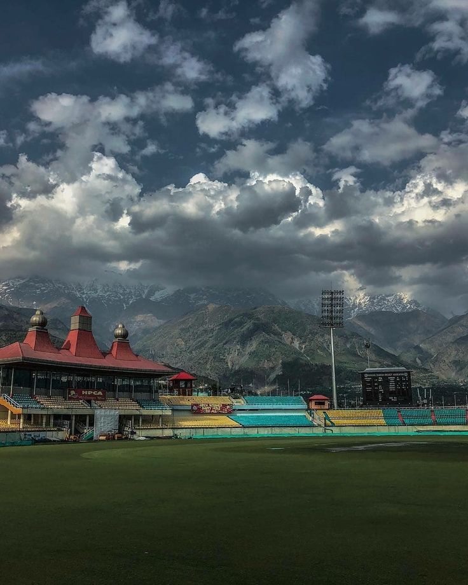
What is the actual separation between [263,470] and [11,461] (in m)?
19.6

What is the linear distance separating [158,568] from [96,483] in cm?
1542

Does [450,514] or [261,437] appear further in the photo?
[261,437]

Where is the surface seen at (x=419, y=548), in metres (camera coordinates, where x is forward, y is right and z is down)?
(12.05, 4.47, 6.15)

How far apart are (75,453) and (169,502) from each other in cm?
2962

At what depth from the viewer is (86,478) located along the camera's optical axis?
1055 inches

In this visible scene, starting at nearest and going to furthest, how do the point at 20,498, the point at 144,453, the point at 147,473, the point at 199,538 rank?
the point at 199,538 → the point at 20,498 → the point at 147,473 → the point at 144,453

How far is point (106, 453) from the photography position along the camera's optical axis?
4569 centimetres

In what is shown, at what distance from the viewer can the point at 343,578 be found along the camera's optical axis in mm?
9922

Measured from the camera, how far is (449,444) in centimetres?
5347

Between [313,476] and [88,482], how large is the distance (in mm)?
11609

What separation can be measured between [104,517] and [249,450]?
32.7 meters

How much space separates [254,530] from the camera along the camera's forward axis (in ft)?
46.2

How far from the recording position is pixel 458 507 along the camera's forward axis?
17562mm

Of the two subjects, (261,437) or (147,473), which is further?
(261,437)

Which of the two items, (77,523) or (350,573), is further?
(77,523)

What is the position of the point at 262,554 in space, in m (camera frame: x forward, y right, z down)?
(11.57, 0.67, 6.05)

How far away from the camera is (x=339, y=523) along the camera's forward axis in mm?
14945

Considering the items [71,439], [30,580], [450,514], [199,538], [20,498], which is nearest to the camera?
[30,580]

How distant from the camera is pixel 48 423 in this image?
79.8m

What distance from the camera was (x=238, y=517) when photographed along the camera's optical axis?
1586 centimetres

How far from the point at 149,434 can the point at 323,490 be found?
58903 millimetres

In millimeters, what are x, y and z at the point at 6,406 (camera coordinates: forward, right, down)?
(77125, -35056, 17552)
